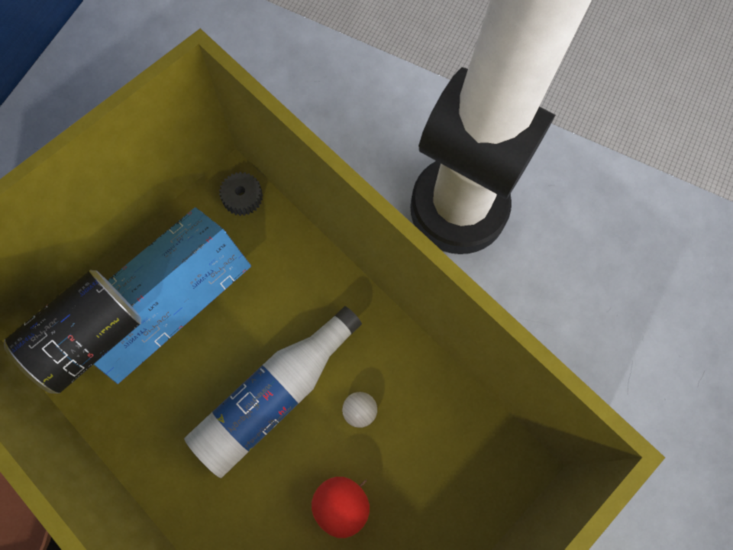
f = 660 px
Is the bottle near [267, 396] farther from the camera than point [718, 51], or is it the other way around?
=> Point [718, 51].
Find the distance between the can near [72, 333] and the camera.
=> ~62.9 cm.
depth of the gear near [238, 187]
=> ~84.3 cm.
Find the distance between the bottle near [267, 396] and the gear near [238, 187].
=> ~28.0 cm.
